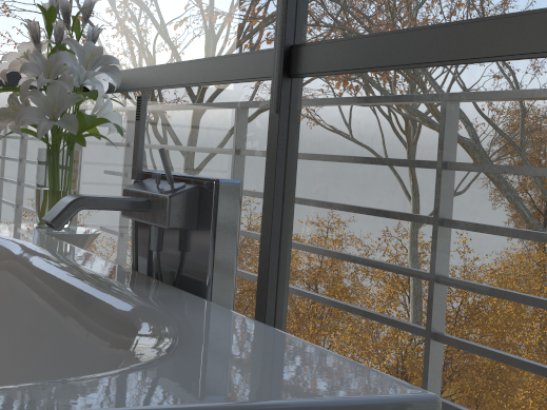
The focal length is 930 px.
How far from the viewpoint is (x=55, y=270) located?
1.97m

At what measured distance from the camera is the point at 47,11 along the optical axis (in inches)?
117

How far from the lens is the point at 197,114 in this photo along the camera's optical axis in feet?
71.8

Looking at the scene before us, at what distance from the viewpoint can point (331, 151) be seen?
3801 millimetres

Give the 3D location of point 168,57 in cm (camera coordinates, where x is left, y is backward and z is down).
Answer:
(60, -524, -84)

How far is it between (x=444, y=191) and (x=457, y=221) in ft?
0.54

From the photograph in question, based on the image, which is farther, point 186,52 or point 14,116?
point 186,52

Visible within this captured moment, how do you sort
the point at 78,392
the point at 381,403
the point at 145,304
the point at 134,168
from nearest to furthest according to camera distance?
the point at 78,392, the point at 381,403, the point at 145,304, the point at 134,168

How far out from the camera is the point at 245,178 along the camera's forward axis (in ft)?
14.3

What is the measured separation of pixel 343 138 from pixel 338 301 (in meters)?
1.46

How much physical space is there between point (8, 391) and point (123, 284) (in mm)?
812

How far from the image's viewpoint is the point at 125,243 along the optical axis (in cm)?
755

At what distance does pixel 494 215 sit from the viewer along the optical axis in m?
3.15

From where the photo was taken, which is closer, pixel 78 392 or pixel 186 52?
pixel 78 392

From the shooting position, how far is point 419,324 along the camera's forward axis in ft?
99.3

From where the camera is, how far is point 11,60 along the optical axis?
118 inches

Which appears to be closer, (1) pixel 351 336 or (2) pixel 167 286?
(2) pixel 167 286

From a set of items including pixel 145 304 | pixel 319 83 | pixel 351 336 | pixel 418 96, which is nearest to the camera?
pixel 145 304

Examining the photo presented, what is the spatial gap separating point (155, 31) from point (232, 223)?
385 cm

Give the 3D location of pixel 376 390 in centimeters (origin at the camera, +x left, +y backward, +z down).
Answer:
(-12, -111, 21)

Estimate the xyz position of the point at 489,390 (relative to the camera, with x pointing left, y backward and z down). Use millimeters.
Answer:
(-11174, -50814, 9600)

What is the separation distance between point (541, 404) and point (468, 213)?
1323 inches

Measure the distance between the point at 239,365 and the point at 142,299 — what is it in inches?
18.7
